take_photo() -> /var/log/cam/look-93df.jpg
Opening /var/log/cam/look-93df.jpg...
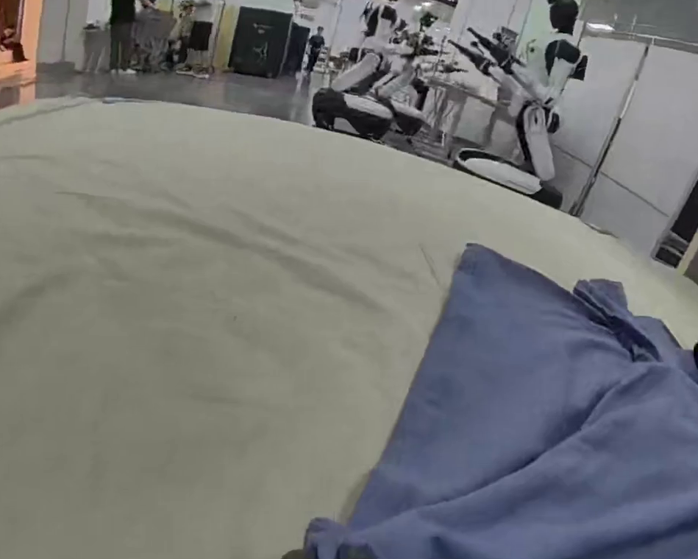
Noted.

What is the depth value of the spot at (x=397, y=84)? 460.4 cm.
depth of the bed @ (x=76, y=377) 16.5 cm.
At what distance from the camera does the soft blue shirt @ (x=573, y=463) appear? 17.3 cm.
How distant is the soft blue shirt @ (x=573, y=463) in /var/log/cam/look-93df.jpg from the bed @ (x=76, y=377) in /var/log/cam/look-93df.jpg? 24.6 cm.
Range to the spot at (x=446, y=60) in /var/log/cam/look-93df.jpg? 366.1 cm.
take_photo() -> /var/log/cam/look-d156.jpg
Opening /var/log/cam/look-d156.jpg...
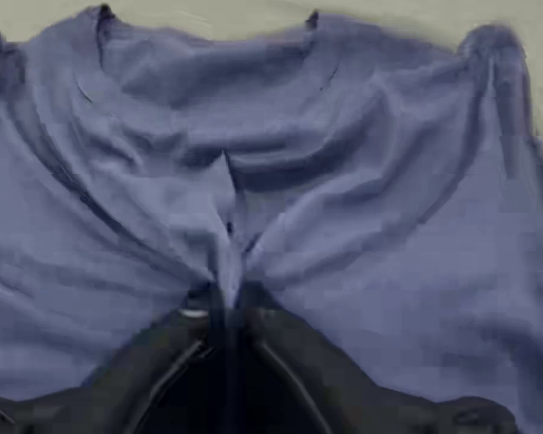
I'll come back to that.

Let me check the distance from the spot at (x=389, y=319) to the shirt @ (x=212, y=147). 9.8 cm.
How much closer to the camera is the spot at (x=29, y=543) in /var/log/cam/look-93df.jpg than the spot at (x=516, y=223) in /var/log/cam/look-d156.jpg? 4.1 cm.
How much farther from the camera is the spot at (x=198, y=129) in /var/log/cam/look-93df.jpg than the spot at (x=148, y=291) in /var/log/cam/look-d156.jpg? 55.7 cm.
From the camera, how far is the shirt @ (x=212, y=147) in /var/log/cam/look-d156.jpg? 14.1 cm.
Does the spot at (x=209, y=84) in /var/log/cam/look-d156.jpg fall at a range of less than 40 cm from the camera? Yes.
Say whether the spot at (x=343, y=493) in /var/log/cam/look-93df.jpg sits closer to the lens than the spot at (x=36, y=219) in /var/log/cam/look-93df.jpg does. Yes.
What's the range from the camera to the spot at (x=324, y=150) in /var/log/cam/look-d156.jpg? 14.1 cm.
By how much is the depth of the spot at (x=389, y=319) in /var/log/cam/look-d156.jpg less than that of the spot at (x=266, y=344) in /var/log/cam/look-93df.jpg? 10.6 cm.
